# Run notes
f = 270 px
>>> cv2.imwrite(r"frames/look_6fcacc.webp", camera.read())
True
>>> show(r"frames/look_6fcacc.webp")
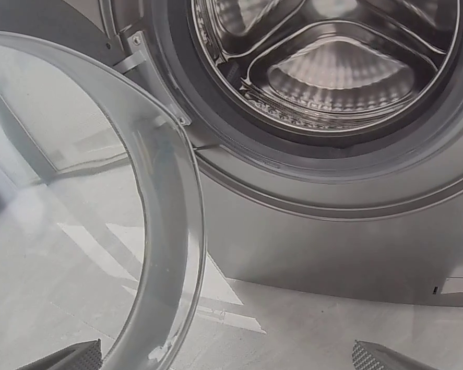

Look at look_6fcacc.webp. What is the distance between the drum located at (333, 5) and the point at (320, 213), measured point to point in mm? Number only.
368
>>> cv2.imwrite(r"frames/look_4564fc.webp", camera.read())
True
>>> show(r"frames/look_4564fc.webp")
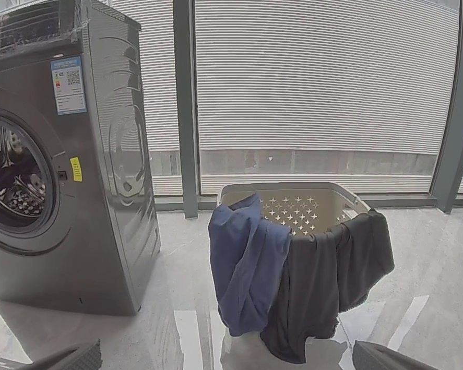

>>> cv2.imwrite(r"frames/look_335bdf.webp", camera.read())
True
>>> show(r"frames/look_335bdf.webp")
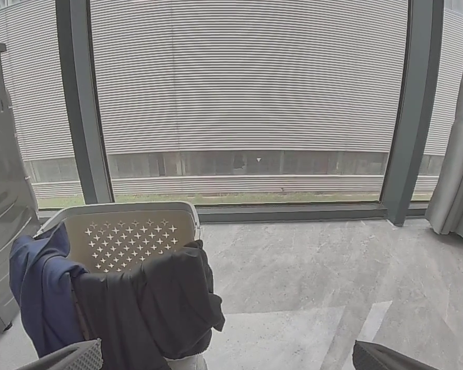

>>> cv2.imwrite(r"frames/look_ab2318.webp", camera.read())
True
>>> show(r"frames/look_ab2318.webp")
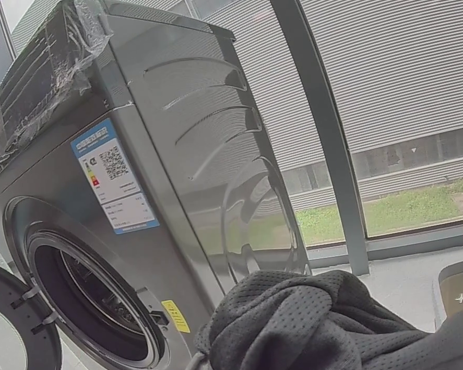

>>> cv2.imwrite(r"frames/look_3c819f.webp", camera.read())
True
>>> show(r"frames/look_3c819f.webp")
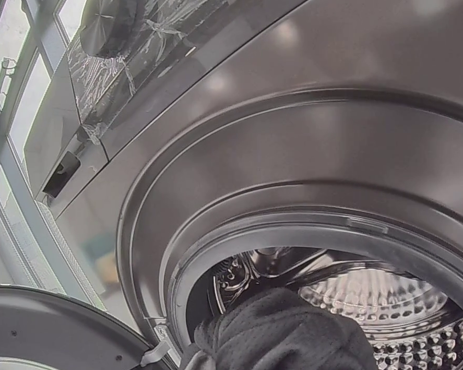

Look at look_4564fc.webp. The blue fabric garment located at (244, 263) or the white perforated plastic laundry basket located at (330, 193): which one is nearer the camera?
blue fabric garment
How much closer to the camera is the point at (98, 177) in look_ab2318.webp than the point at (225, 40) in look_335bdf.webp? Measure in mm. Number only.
821
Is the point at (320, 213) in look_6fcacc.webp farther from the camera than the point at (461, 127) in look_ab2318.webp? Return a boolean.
False
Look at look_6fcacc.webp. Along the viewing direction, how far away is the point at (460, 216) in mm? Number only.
262
